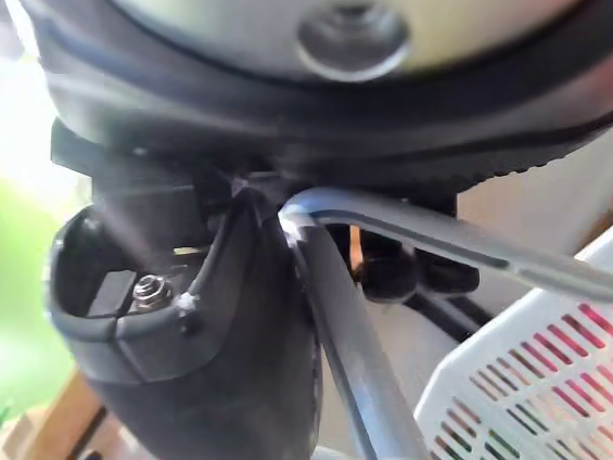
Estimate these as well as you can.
Camera distance of point (286, 305)?
=> It's 7 cm away.
Camera distance of point (344, 324)?
=> It's 7 cm away.
Camera distance of point (120, 243)?
=> It's 7 cm away.
